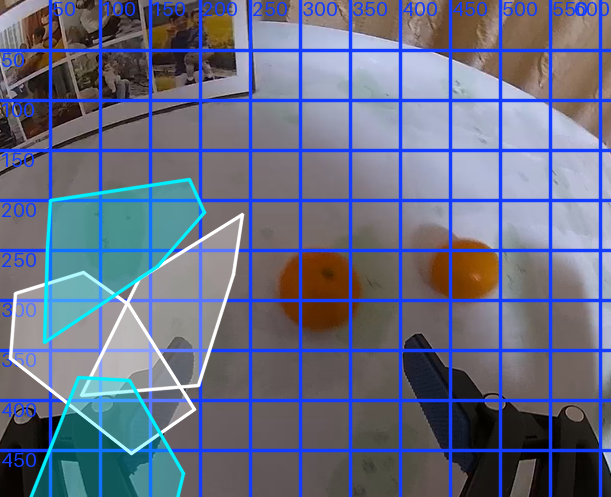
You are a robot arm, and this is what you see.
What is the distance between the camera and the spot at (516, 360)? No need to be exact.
roughly 16 centimeters

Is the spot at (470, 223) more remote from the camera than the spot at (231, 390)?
yes

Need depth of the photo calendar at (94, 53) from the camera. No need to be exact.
roughly 16 centimeters

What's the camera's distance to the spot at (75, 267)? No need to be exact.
roughly 15 centimeters

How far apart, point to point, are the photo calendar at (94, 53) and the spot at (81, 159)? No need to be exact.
roughly 9 centimeters

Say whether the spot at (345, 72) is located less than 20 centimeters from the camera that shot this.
no

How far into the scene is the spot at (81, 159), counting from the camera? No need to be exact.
roughly 19 centimeters

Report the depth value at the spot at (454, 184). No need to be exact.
roughly 22 centimeters

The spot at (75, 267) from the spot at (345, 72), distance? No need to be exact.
roughly 28 centimeters

